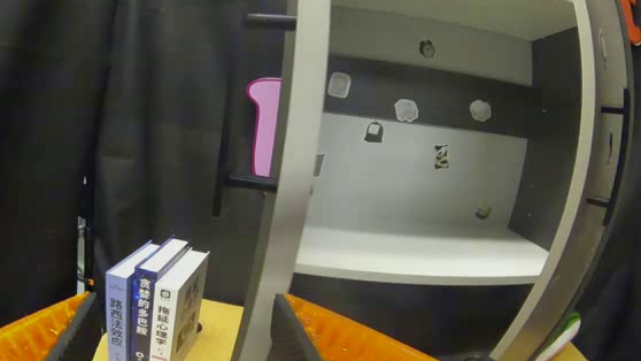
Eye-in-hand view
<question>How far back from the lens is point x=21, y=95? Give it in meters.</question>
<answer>Its depth is about 0.411 m.</answer>
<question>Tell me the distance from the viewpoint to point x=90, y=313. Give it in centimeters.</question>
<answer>Close to 11.3 cm.</answer>
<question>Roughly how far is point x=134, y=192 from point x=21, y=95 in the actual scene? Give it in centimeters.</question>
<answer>Somewhere around 35.2 cm.</answer>
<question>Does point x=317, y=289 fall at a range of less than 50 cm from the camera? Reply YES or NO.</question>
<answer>NO</answer>
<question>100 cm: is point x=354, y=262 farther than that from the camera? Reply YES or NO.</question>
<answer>NO</answer>
